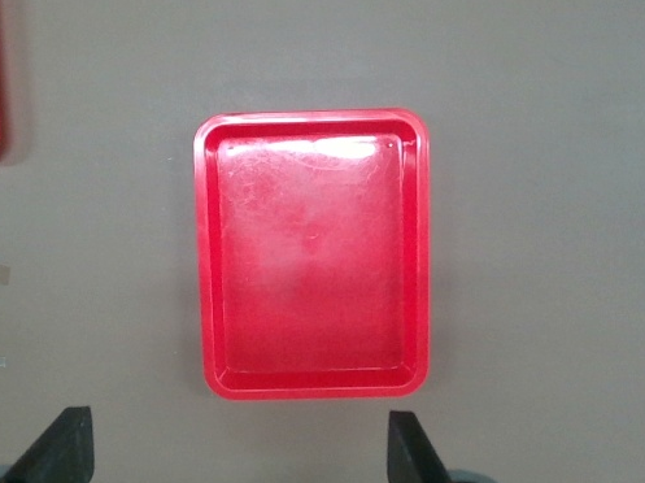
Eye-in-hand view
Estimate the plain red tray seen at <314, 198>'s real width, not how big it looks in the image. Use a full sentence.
From the image, the width of the plain red tray seen at <314, 198> is estimated at 0.259 m.
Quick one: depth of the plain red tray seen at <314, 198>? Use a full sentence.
Measured from the camera, the plain red tray seen at <314, 198> is 0.595 m away.
